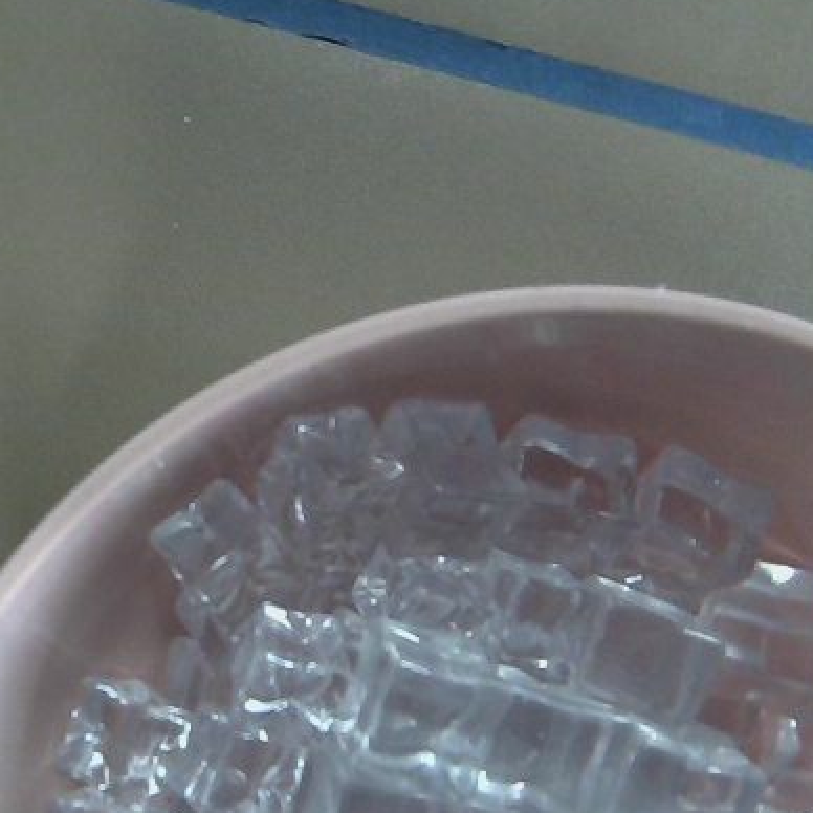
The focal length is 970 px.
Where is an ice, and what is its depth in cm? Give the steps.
Position in the image: (122, 736)
Endpoints: (105, 789), (145, 686)
Span in pixels = sqrt((145 - 105)^2 + (789 - 686)^2) = 110 px
Actual span ≈ 2.1 cm
Depth = focal length * actual span / span in pixels = 970 * 2.1 / 110 = 18.5 cm
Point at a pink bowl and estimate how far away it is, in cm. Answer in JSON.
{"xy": [809, 413], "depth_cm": 15.3}
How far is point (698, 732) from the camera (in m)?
0.184
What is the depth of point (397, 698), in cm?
17.8
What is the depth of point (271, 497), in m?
0.176
